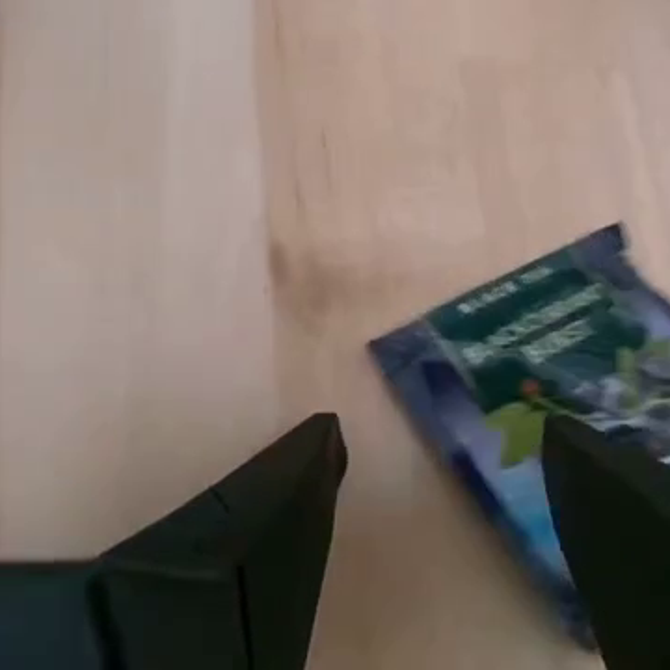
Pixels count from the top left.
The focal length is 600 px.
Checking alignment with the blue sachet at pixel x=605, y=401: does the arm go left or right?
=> right
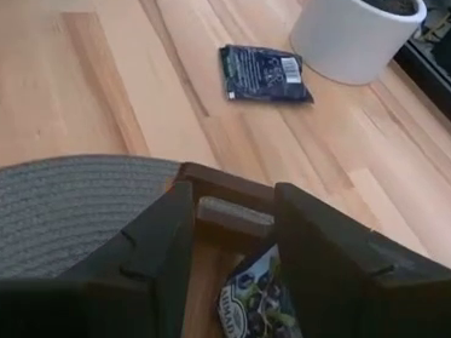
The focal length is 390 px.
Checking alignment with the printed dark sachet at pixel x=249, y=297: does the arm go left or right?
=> right
